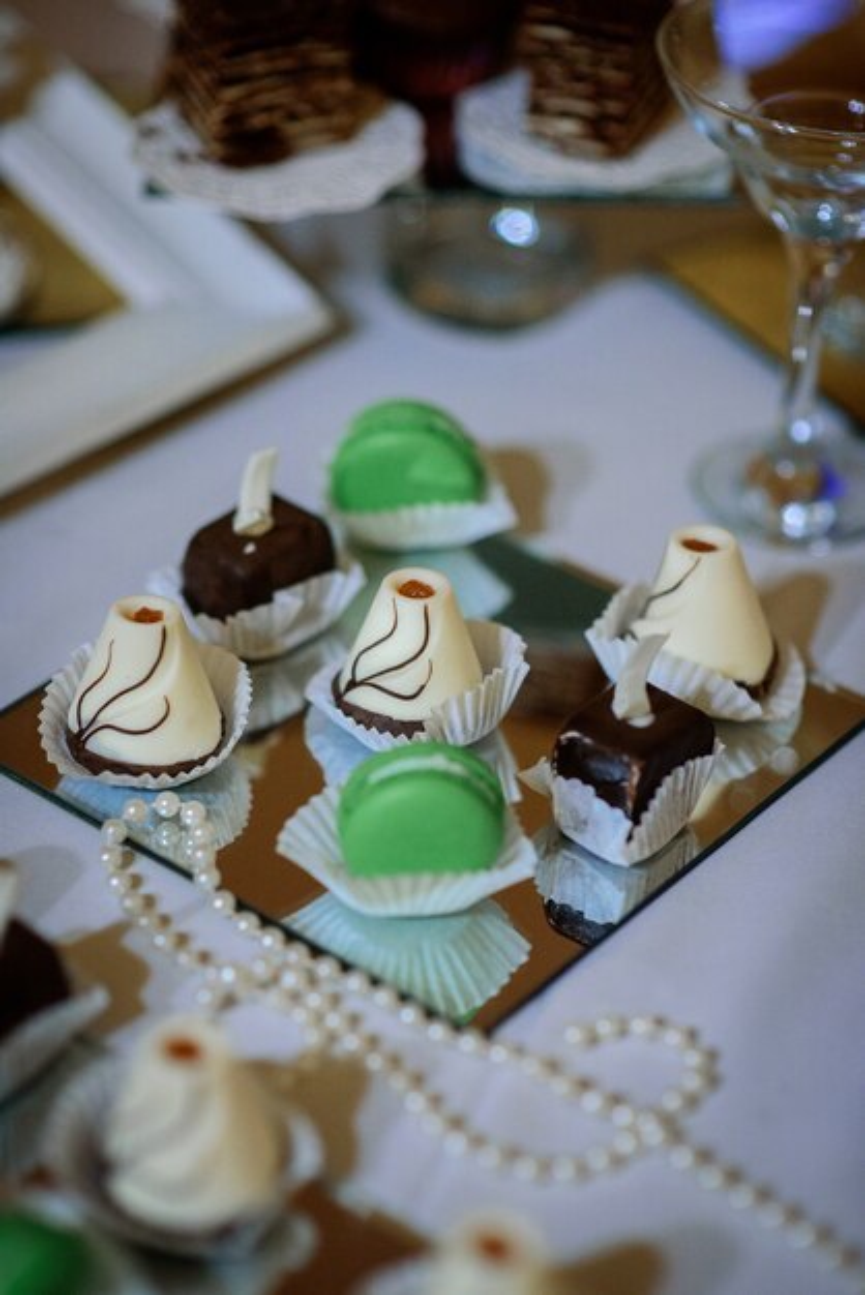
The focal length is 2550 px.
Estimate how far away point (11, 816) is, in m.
0.72
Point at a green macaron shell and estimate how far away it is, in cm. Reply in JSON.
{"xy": [421, 811], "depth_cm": 67.1}
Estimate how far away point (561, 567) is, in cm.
82.9
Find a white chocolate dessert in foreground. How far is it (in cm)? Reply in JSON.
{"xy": [193, 1134], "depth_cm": 58.9}
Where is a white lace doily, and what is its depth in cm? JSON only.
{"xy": [288, 176], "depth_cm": 87.1}
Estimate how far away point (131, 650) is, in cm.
71.2
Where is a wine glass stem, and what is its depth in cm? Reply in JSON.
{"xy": [808, 336], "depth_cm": 84.1}
